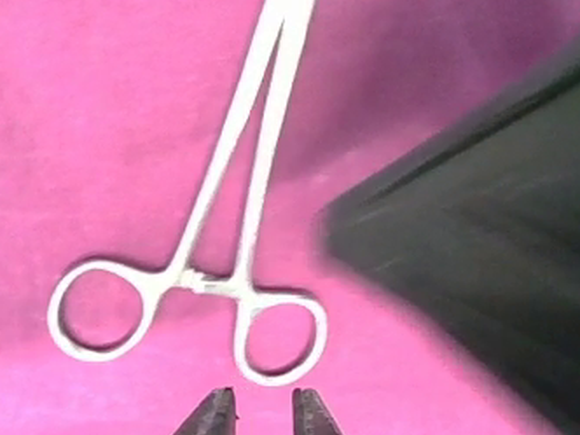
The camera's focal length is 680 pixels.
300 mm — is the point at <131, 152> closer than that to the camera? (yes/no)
yes
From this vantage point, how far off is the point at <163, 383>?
About 179 mm.
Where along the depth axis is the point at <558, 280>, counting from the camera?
103 mm from the camera.
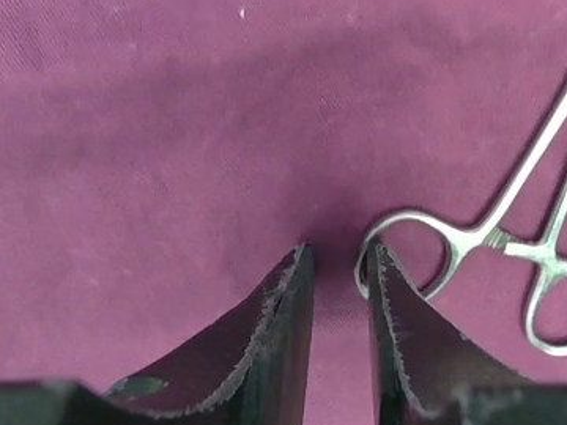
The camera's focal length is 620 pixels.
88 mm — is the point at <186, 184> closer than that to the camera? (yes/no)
no
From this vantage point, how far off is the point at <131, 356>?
About 168 mm.
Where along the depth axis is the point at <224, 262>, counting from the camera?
152 mm from the camera.
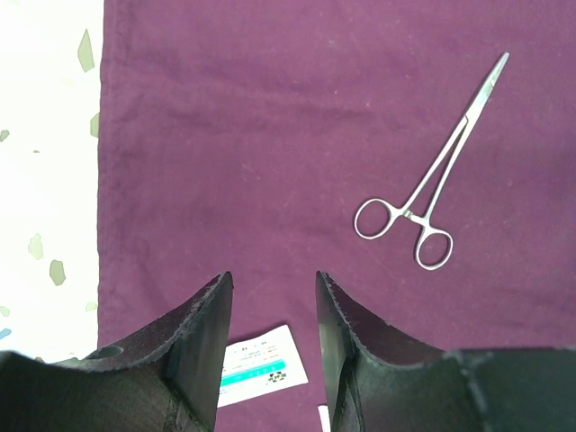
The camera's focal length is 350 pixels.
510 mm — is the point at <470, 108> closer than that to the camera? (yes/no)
yes
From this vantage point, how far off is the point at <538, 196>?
About 226 mm.
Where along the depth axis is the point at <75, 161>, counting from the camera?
230 mm from the camera.
